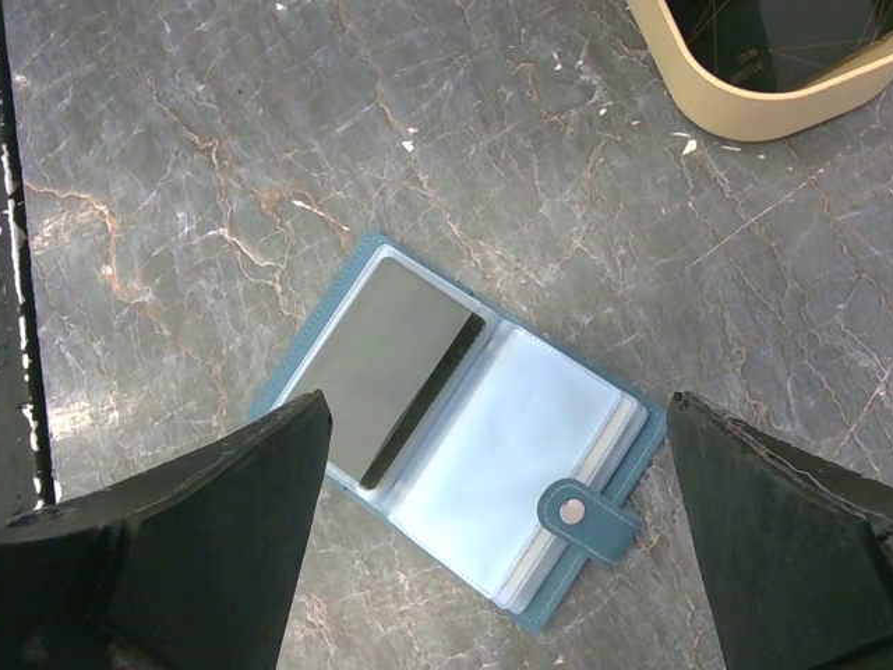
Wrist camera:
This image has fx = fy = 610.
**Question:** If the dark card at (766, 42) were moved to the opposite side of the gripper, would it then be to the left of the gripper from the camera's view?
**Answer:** yes

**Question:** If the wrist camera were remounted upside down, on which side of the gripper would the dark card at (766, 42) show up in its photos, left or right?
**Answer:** left

